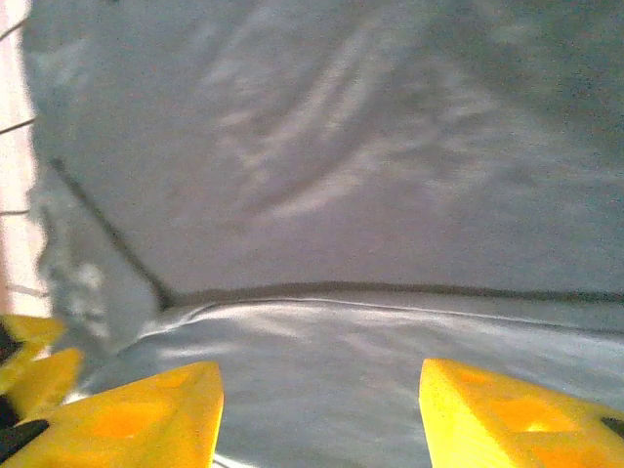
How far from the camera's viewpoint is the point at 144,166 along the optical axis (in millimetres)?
308

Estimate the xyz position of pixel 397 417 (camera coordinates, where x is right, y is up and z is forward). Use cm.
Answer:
(4.6, -9.7, 20.2)

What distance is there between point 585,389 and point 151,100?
1.037 ft

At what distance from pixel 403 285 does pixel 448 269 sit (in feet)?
0.079

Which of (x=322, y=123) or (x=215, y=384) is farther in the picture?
(x=322, y=123)

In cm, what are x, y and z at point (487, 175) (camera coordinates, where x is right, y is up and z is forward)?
(7.5, 2.5, 16.4)

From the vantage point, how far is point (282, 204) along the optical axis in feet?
0.753

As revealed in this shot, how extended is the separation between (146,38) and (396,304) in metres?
0.263

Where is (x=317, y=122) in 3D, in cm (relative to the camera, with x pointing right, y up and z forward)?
(0.3, 6.0, 20.9)

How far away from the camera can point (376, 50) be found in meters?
0.186

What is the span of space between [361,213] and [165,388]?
5.61 inches

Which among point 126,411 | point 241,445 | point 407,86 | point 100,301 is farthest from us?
point 100,301

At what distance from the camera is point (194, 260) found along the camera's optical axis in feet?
0.921

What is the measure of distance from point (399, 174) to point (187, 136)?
0.532ft

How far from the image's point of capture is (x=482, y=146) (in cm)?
16.3

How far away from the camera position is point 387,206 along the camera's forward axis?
0.192 metres

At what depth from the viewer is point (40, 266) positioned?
1.488 feet

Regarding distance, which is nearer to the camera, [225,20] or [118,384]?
[225,20]

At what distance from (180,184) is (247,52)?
0.107 meters

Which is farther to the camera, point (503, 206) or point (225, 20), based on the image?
point (225, 20)

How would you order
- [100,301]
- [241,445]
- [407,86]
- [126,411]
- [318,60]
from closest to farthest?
[126,411] < [407,86] < [318,60] < [241,445] < [100,301]

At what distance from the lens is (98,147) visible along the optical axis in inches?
13.64

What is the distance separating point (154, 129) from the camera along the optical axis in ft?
0.966
